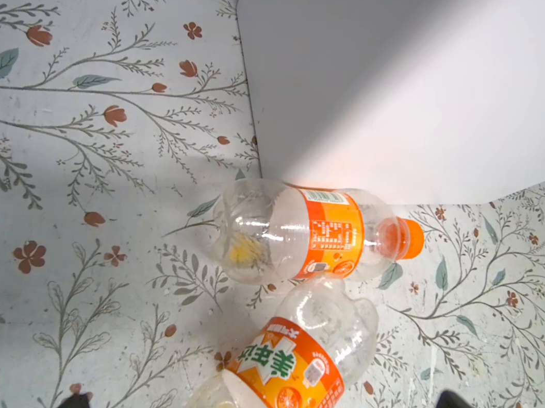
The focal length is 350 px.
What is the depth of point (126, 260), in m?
0.220
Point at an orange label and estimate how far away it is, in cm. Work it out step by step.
Location: (282, 366)
Edge pixels: (265, 403), (326, 353)
Apparent size = √((326 − 265)² + (403 − 353)²) = 79 px
Actual size ≈ 4.0 cm
Distance = focal length × actual size / apparent size = 350 × 4.0 / 79 = 17.7 cm
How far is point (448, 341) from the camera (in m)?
0.297
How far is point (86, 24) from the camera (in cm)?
26.3
